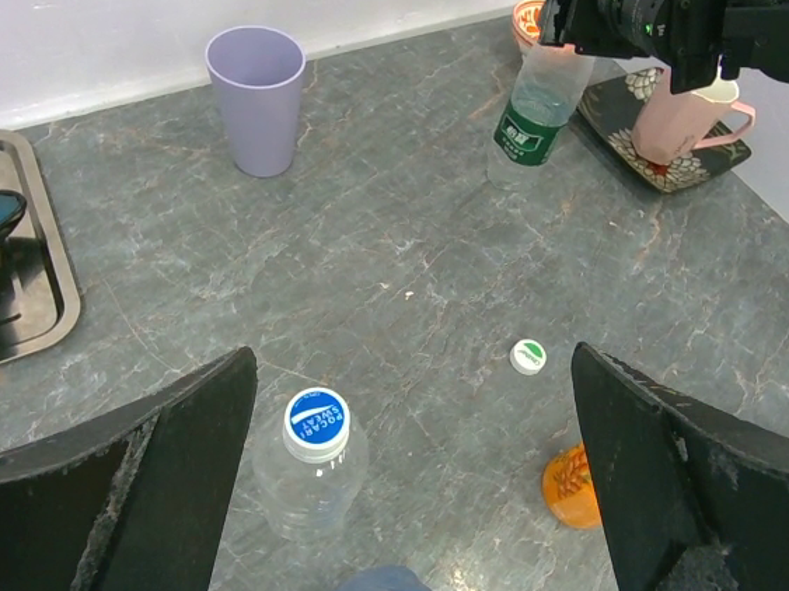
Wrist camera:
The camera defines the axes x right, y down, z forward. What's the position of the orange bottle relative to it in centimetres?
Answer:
(11.4, 15.5, 41.8)
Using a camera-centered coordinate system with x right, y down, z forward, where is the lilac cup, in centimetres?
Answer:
(-16.1, -22.3, 52.9)
